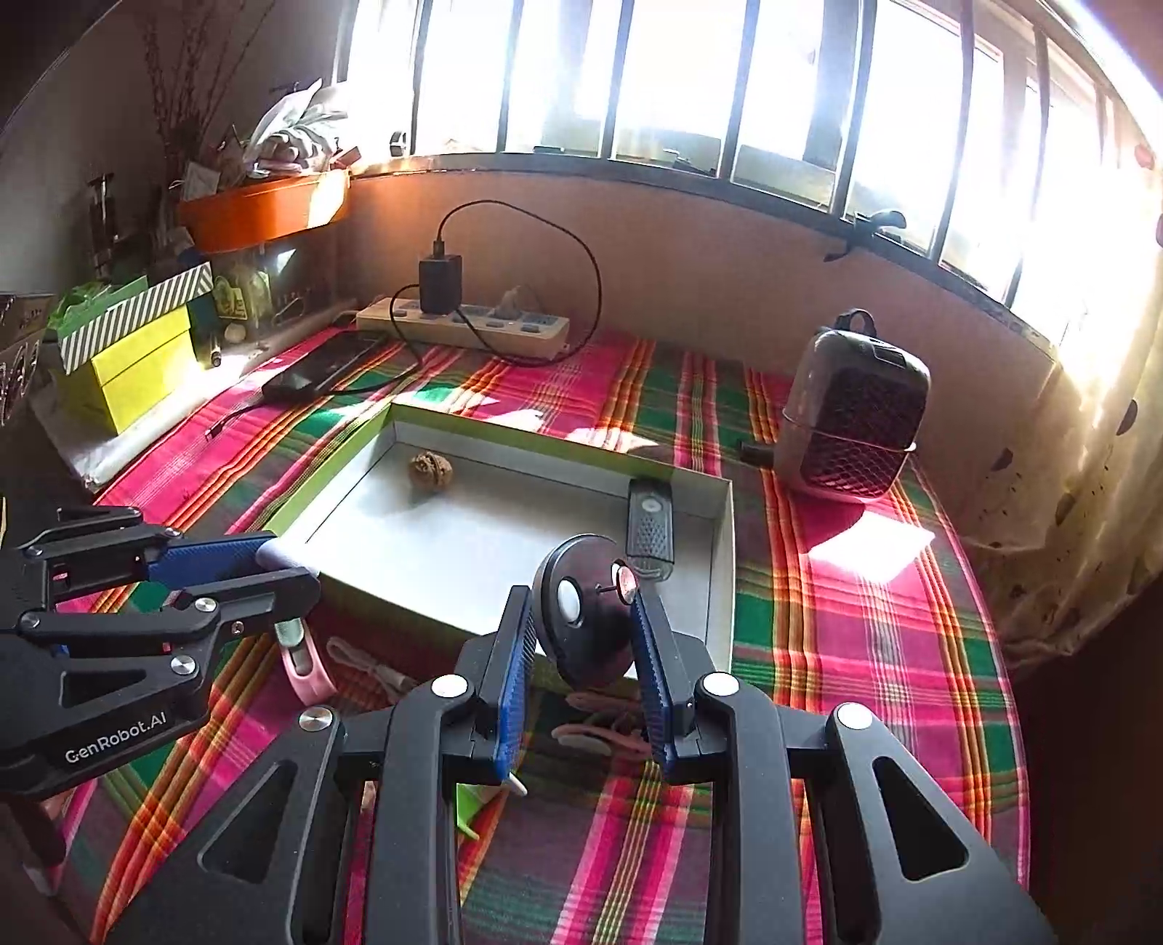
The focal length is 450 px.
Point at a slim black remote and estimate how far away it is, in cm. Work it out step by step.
Location: (648, 509)
Edge pixels: (627, 529), (672, 529)
Size in pixels = 672 − 627 = 45 px
Physical size ≈ 2.6 cm
Distance = focal length × physical size / size in pixels = 450 × 2.6 / 45 = 26.0 cm
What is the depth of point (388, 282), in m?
0.57
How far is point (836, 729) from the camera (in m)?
0.06
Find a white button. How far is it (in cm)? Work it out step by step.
Location: (567, 592)
Edge pixels: (564, 579), (573, 623)
Size in pixels = √((573 − 564)² + (623 − 579)²) = 45 px
Physical size ≈ 1.1 cm
Distance = focal length × physical size / size in pixels = 450 × 1.1 / 45 = 11.0 cm
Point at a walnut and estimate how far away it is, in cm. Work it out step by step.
Location: (429, 470)
Edge pixels: (408, 464), (452, 478)
Size in pixels = √((452 − 408)² + (478 − 464)²) = 46 px
Physical size ≈ 2.9 cm
Distance = focal length × physical size / size in pixels = 450 × 2.9 / 46 = 28.4 cm
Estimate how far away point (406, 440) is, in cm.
31.1
